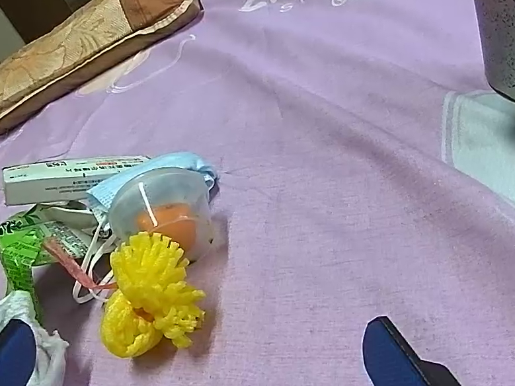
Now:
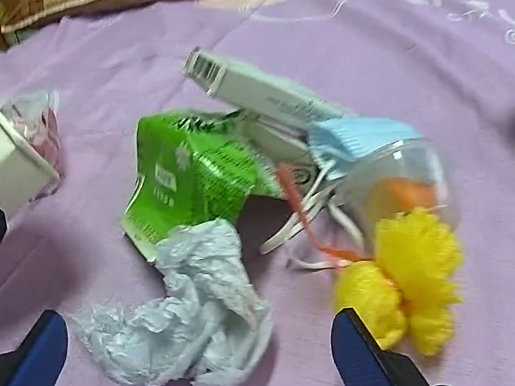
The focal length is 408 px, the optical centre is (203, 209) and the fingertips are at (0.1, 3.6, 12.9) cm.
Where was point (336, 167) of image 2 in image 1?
[107, 219]
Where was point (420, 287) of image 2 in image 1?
[137, 297]
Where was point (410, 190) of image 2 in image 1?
[154, 216]
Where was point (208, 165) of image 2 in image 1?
[8, 255]
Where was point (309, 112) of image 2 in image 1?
[86, 183]
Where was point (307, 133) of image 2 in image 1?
[84, 200]
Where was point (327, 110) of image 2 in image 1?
[103, 173]
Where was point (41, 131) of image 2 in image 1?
out of view
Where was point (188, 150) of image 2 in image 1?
[1, 249]
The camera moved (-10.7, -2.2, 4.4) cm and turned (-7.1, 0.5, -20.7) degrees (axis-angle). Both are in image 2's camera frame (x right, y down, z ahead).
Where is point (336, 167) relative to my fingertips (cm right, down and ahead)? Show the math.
Match in image 1: (107, 219)
Lens distortion: small
Without the rotation = (107, 219) rotated by (7.1, -0.5, 20.7) degrees = (114, 134)
Parallax in x = 114 - 336 = -222 px
Pixels from centre = 114 - 203 = -89 px
Depth = (focal length * move right - pixels from centre * move ahead) / parallax = (408 * (-10.7) - (-89) * 4.4) / (-222) = (-4365.6 - (-391.6)) / (-222) = -3974 / (-222) = 17.9 cm
Right of the camera: about 6.1 cm
Down from the camera: about -1.9 cm
Offset = (right, down, depth) - fingertips = (6.1, -1.9, 17.9) - (0.1, 3.6, 12.9) = (6.0, -5.5, 5.0) cm
Between the fingers? no
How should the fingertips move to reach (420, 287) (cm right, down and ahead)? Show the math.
Match in image 1: (137, 297)
Lens distortion: too large to triangulate
Depth by eye: about 12.2 cm
Right of the camera: about 7.3 cm
Down from the camera: about 2.6 cm
Offset = (right, down, depth) - fingertips = (7.3, 2.6, 12.2) - (0.1, 3.6, 12.9) = (7.2, -1.0, -0.7) cm
Between the fingers? no
